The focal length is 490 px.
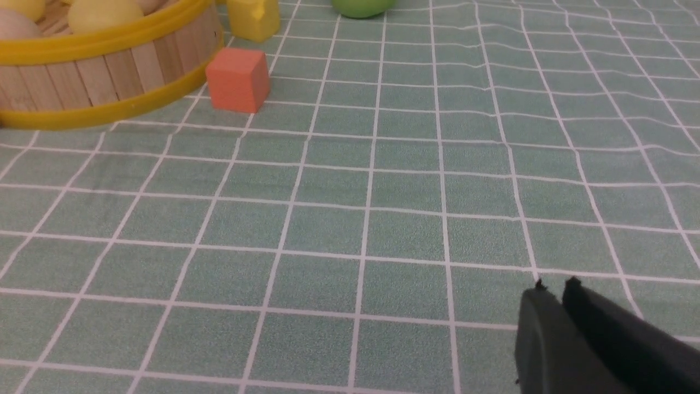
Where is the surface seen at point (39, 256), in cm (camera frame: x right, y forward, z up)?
(-18.5, 28.6, -2.9)

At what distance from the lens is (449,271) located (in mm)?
261

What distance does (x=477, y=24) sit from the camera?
48.6 cm

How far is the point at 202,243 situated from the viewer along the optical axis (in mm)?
297

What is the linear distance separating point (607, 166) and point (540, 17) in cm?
23.2

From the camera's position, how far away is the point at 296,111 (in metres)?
0.395

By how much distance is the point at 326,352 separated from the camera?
0.235 m

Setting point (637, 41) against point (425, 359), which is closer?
point (425, 359)

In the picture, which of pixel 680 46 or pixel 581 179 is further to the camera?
pixel 680 46

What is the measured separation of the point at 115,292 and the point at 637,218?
0.300 metres

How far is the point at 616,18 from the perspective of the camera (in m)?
0.501

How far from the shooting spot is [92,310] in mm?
260

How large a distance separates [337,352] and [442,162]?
0.154 metres

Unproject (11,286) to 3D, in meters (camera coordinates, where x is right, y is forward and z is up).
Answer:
(-0.190, 0.270, -0.044)

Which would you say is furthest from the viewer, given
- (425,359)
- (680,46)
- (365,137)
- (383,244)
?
(680,46)

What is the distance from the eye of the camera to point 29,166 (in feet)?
1.123

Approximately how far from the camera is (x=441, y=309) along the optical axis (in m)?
0.244

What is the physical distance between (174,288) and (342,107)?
19.7 centimetres

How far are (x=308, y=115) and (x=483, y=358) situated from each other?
24.0 centimetres

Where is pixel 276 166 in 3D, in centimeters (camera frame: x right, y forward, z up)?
(-5.8, 34.7, 2.8)

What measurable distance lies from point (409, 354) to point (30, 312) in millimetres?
197

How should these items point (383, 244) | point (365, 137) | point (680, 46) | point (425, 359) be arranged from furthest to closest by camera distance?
1. point (680, 46)
2. point (365, 137)
3. point (383, 244)
4. point (425, 359)

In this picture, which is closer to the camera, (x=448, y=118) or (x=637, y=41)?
(x=448, y=118)
